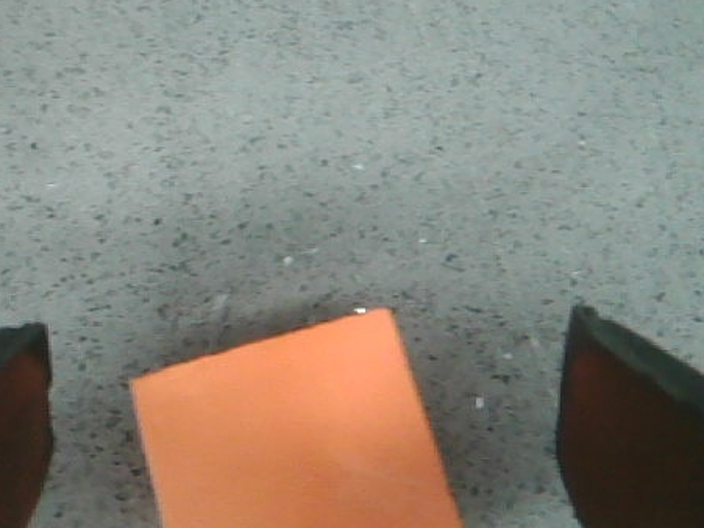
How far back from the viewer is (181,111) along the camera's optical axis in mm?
250

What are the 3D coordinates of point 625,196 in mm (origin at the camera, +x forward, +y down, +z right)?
(276, -24, 96)

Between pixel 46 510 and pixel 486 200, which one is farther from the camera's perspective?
pixel 486 200

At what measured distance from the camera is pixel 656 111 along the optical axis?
0.292m

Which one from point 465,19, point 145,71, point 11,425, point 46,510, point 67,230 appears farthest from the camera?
point 465,19

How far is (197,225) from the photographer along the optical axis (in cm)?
23.8

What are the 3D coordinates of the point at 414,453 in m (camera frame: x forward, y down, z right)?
(0.168, 0.040, 0.013)

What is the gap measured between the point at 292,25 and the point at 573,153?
111 millimetres

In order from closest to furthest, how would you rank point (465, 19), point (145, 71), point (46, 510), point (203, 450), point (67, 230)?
point (203, 450), point (46, 510), point (67, 230), point (145, 71), point (465, 19)

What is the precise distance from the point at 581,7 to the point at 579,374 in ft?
0.780

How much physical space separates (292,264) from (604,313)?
103 mm

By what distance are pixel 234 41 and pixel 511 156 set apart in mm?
106

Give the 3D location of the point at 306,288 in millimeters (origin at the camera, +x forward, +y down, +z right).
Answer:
(239, 8, -14)

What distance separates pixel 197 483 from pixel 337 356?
3.9cm

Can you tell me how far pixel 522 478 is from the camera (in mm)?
235

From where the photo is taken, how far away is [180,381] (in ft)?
0.532

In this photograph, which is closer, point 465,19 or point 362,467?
point 362,467

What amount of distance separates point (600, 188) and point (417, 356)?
0.094m

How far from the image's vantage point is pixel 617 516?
9.7cm

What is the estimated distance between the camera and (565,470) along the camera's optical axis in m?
0.109

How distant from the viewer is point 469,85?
0.278 meters

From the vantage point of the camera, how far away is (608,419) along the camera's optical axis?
98 millimetres

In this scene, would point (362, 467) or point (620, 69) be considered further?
point (620, 69)
